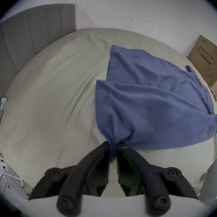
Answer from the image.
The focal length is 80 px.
Out of the point at column 106, row 90 and the point at column 128, row 53, which one is the farther away?
Answer: point at column 128, row 53
Out of the blue fabric near column 145, row 102 and the point at column 64, row 120, which one is the farther away?
Answer: blue fabric near column 145, row 102
Out of the point at column 148, row 159 and the point at column 47, row 96, which one is the farther away?
Answer: point at column 47, row 96
Out of the point at column 146, row 138 and the point at column 89, row 88, which one is the farther away?
Answer: point at column 89, row 88
